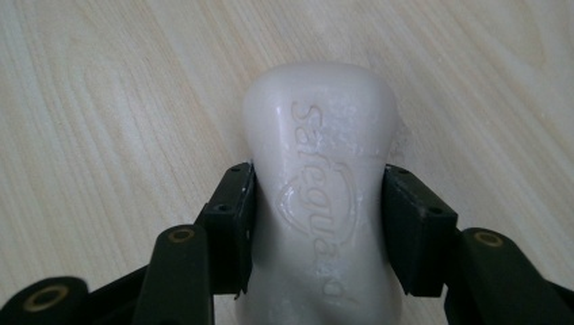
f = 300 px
[request] How far back from the lens is the point at [321, 263]? Answer in millimetres. A rough figure will do. Number only.
[reply] 68
[request] Let me check the distance from the point at [211, 92] to the point at [110, 109]. Answer in millimetres. A rough figure will do. Number only.
[reply] 43
[request] How much more distant from the viewpoint is the point at [148, 145] than the point at [324, 290]? Answer in millimetres. A rough figure will do. Number only.
[reply] 54
[request] How much distance separates the camera from the white soap bar @ [318, 197]? Answer in millimetres. A rough figure will do. Number only.
[reply] 71
[request] Depth estimate for the point at [211, 92], please. Answer in millimetres. A rough figure will do. Number only.
[reply] 123
[request] Give me the range from the camera to the point at [110, 109]. Answer in millimetres. A rough figure will do. Number only.
[reply] 123
